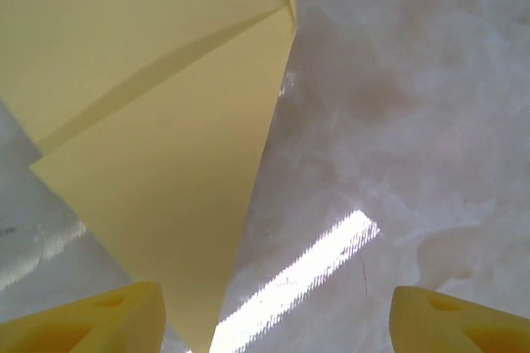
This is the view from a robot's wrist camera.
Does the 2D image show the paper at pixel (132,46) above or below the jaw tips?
above
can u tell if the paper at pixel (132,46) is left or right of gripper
left
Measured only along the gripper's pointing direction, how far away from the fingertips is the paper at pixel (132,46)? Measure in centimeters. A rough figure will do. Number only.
7
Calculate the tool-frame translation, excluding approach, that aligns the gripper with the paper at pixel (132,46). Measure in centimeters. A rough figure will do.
5 to the left, 5 up
